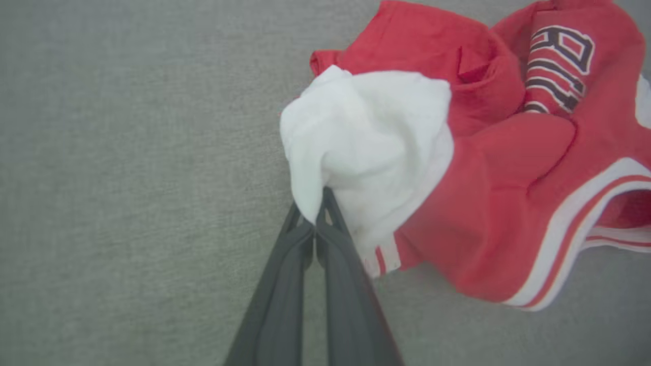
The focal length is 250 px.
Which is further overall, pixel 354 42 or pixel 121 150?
pixel 354 42

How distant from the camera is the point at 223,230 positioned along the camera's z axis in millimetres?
138

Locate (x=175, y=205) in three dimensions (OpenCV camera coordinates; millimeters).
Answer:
(-83, 18, 139)

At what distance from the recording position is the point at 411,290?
0.143 m

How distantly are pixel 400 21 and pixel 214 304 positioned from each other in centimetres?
23.0

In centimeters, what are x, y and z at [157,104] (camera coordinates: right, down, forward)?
(-10.8, -4.5, 16.1)

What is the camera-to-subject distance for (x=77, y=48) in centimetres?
17.5

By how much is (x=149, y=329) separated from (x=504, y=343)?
0.200 metres

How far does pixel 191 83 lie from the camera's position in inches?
6.68

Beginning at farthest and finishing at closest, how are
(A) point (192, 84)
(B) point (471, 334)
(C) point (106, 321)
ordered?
1. (A) point (192, 84)
2. (B) point (471, 334)
3. (C) point (106, 321)

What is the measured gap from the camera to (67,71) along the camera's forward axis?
0.166 meters

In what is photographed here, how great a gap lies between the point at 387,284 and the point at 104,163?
180 mm

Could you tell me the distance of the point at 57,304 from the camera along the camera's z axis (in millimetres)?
118

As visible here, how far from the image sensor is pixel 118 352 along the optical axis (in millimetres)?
117

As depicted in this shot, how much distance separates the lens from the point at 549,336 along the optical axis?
14.8 cm

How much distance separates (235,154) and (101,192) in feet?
0.252

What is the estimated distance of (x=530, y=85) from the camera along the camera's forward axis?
0.498 feet

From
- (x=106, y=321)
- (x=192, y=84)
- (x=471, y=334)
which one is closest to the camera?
(x=106, y=321)

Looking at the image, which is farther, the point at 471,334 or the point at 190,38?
the point at 190,38

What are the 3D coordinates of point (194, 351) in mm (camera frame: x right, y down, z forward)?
(-65, 89, 121)

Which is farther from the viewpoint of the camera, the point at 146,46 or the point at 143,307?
the point at 146,46

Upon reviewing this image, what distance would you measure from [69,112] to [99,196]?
6.7 cm

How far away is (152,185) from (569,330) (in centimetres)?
27.6
